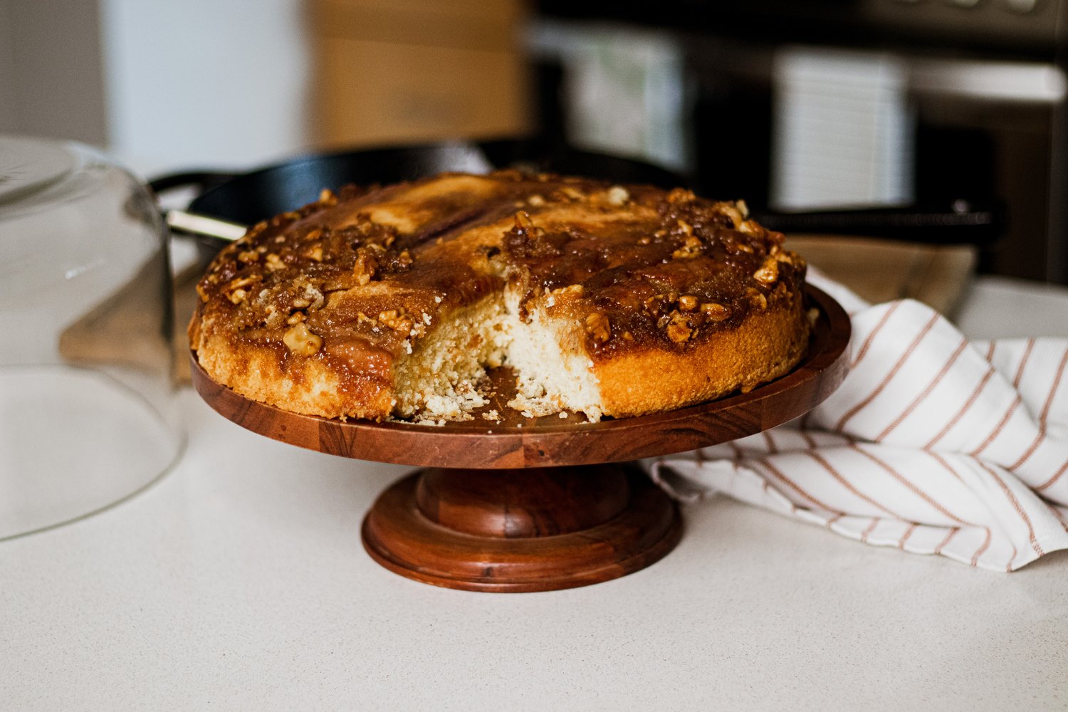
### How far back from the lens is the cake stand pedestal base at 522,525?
Depth: 27.4 inches.

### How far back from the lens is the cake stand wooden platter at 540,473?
Depth: 27.5 inches.

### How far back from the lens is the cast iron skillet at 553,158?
Depth: 41.0 inches.

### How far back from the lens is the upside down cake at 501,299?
Depth: 27.3 inches.

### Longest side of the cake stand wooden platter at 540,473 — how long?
I make the cake stand wooden platter at 540,473 about 10.2 inches.

